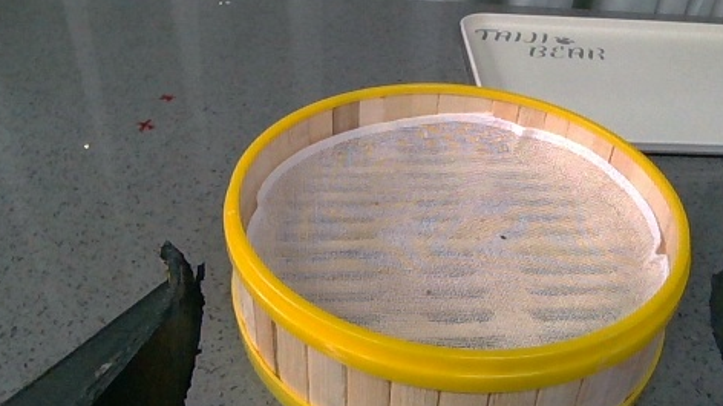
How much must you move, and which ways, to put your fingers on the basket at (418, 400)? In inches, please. 0.0 inches left; 4.4 inches down; 2.7 inches forward
